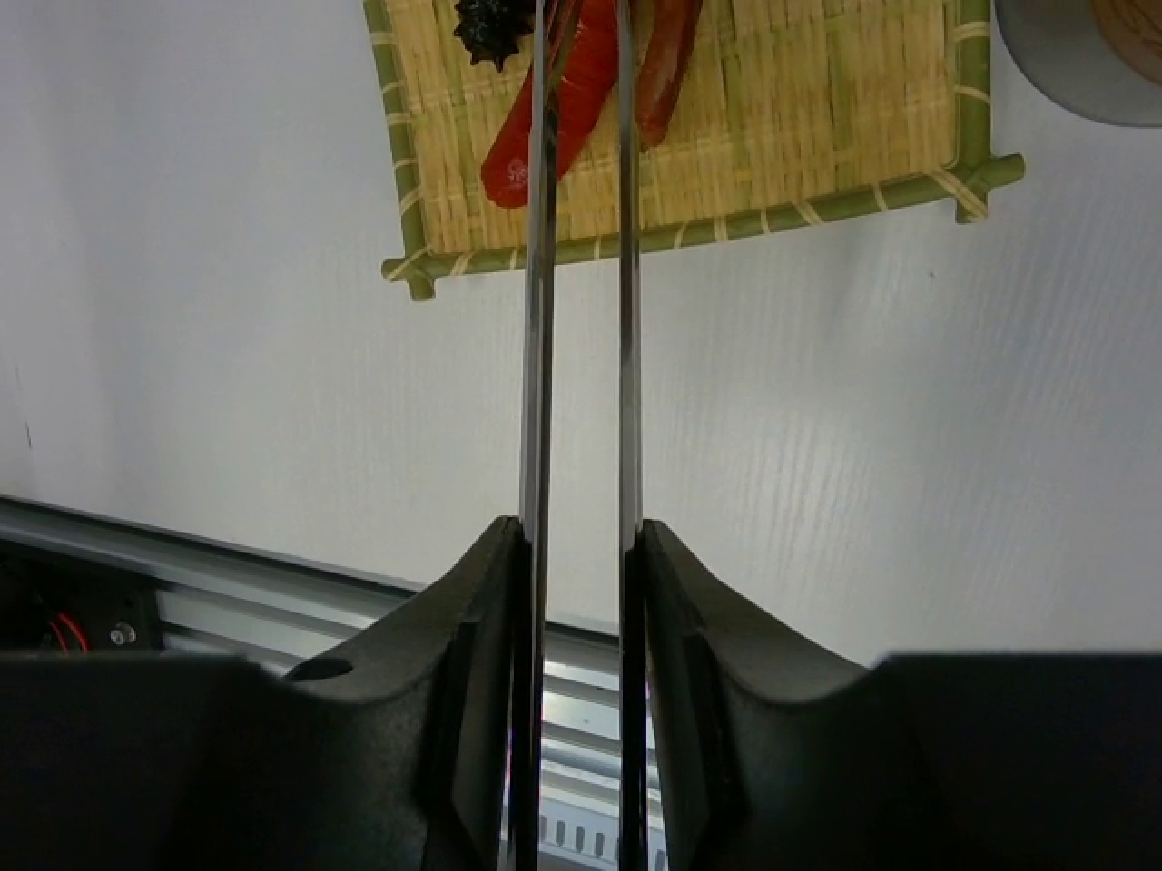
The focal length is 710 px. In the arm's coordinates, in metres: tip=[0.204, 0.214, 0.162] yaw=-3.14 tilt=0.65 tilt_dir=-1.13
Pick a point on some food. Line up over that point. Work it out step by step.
Food: at (491, 28)
Spot straight below the gripper: (698, 388)
Error right in the image ≈ -0.073 m
Error up in the image ≈ 0.129 m
Image right, in the arm's axes = (cos(yaw), sin(yaw)) = (cos(-3.14), sin(-3.14)) = (-1.000, -0.002)
Image up, in the arm's axes = (-sin(yaw), cos(yaw)) = (0.002, -1.000)
Move = error right × image right + error up × image up = -0.073 × (-1.000, -0.002) + 0.129 × (0.002, -1.000) = (0.073, -0.129) m
New position = tip + move = (0.204, 0.214) + (0.073, -0.129) = (0.277, 0.085) m
Length of the move = √(0.073² + (-0.129)²) = 0.148 m
Lined up before moving (within 0.02 m)? 0.148 ≥ 0.02, so no
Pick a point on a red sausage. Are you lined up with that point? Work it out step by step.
Red sausage: at (590, 68)
Spot straight below the gripper: (698, 388)
Error right in the image ≈ -0.036 m
Error up in the image ≈ 0.113 m
Image right, in the arm's axes = (cos(yaw), sin(yaw)) = (cos(-3.14), sin(-3.14)) = (-1.000, -0.002)
Image up, in the arm's axes = (-sin(yaw), cos(yaw)) = (0.002, -1.000)
Move = error right × image right + error up × image up = -0.036 × (-1.000, -0.002) + 0.113 × (0.002, -1.000) = (0.036, -0.113) m
New position = tip + move = (0.204, 0.214) + (0.036, -0.113) = (0.240, 0.101) m
Length of the move = √(0.036² + (-0.113)²) = 0.119 m
Lined up (within 0.02 m)? 0.119 ≥ 0.02, so no
